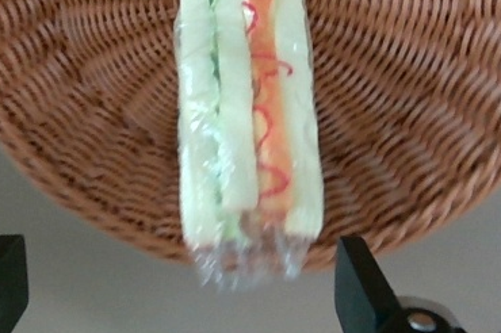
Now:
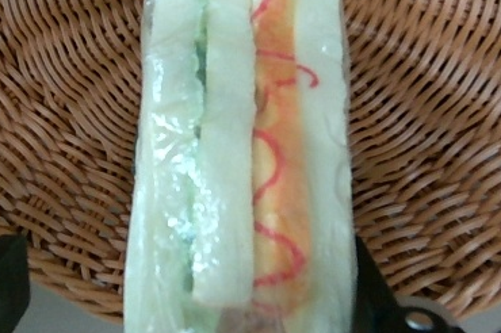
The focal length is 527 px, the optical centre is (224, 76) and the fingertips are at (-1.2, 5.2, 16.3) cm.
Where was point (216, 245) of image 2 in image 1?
[233, 175]
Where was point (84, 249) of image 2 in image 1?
[145, 211]
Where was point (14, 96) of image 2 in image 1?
[81, 103]
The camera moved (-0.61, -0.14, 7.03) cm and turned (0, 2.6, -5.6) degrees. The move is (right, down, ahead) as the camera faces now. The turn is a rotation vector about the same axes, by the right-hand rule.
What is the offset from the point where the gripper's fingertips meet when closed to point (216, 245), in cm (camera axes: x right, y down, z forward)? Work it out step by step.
In image 1: (233, 175)
Lens distortion: small
Corrected for the turn = (233, 175) rotated by (0, -2.6, 5.6) degrees = (199, 174)
Parallax in y = 174 - 245 = -71 px
Pixels from centre = 174 - 76 = 98 px
Depth = (focal length * move down - pixels from centre * move ahead) / parallax = (527 * (-0.14) - 98 * 7.03) / (-71) = (-73.78 - 688.94) / (-71) = -762.72 / (-71) = 10.7 cm
Right of the camera = (x - centre x) * depth / focal length = (216 - 224) * 10.7 / 527 = -0.2 cm
Down from the camera = (y - centre y) * depth / focal length = (245 - 76) * 10.7 / 527 = 3.4 cm
From the fingertips = (right, down, depth) - fingertips = (-0.2, 3.4, 10.7) - (-1.2, 5.2, 16.3) = (1.0, -1.8, -5.6) cm
Between the fingers? no
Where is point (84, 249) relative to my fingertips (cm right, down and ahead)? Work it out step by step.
In image 1: (145, 211)
Lens distortion: small
Corrected for the turn = (145, 211) rotated by (0, -2.6, 5.6) degrees = (107, 203)
Parallax in y = 203 - 249 = -46 px
Pixels from centre = 203 - 76 = 127 px
Depth = (focal length * move down - pixels from centre * move ahead) / parallax = (527 * (-0.14) - 127 * 7.03) / (-46) = (-73.78 - 892.81) / (-46) = -966.59 / (-46) = 21.0 cm
Right of the camera = (x - centre x) * depth / focal length = (84 - 224) * 21.0 / 527 = -5.6 cm
Down from the camera = (y - centre y) * depth / focal length = (249 - 76) * 21.0 / 527 = 6.9 cm
From the fingertips = (right, down, depth) - fingertips = (-5.6, 6.9, 21.0) - (-1.2, 5.2, 16.3) = (-4.4, 1.7, 4.7) cm
Between the fingers? no
